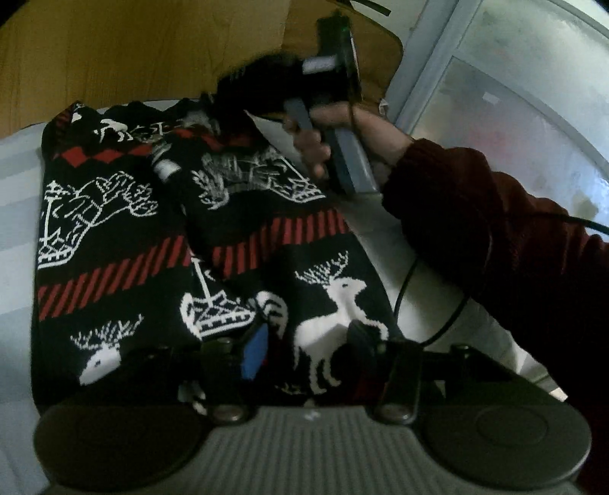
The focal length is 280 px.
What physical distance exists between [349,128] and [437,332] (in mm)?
178

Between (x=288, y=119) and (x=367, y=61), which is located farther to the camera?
(x=367, y=61)

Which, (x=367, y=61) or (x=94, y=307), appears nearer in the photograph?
(x=94, y=307)

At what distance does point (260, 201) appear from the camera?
0.20m

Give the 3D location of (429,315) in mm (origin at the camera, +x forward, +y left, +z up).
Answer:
(228, -103, -52)

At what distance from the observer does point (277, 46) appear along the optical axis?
0.39 metres

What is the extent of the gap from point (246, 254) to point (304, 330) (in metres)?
0.06

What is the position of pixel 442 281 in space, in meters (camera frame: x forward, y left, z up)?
(0.264, -0.133, -0.027)

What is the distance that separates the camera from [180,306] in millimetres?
137

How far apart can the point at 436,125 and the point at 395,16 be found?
29.0cm

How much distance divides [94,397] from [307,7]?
1.838 feet

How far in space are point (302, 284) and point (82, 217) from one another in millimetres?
151

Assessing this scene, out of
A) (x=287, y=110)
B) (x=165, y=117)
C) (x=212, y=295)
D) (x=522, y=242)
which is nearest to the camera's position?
(x=212, y=295)

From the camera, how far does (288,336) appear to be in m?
0.15

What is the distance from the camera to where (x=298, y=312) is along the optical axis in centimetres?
15.3

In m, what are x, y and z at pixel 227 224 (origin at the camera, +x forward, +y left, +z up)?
(0.183, 0.053, 0.020)

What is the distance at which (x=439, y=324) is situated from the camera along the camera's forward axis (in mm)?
225

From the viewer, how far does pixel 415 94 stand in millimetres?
609

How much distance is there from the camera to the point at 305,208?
20.8 cm

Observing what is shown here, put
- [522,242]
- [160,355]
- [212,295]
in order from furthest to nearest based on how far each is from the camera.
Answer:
1. [522,242]
2. [212,295]
3. [160,355]

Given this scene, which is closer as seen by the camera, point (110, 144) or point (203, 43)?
point (110, 144)

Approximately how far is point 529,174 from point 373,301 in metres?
0.56

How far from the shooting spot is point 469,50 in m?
0.45
